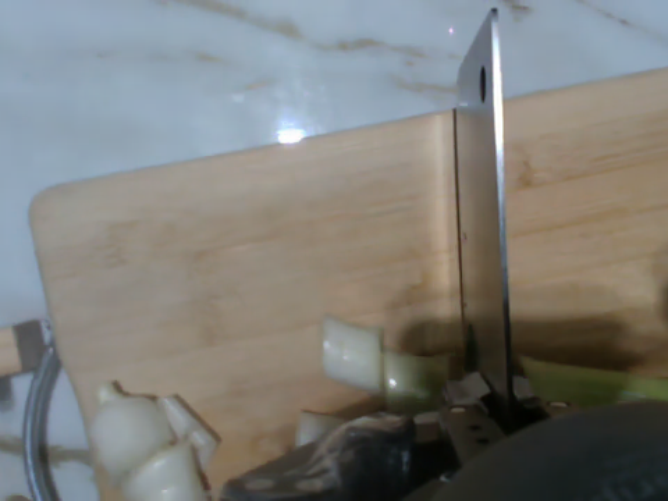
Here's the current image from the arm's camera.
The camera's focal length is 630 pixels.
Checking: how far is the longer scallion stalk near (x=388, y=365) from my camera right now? ~255 millimetres.
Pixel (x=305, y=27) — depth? ~282 millimetres.
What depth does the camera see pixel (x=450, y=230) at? ~264 millimetres.
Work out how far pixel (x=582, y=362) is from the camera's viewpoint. ~264 millimetres.
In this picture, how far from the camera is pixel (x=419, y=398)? ~252 millimetres.
